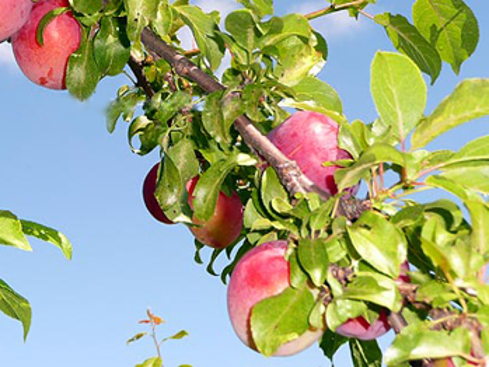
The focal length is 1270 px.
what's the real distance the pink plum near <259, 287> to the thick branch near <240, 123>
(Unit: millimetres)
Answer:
96 millimetres
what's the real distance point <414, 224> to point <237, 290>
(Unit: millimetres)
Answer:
96 millimetres
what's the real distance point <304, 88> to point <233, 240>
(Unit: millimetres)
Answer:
142 millimetres
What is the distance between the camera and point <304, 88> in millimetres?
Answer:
723 millimetres
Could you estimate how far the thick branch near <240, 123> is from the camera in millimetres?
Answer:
686 millimetres
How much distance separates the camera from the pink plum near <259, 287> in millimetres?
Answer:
634 millimetres
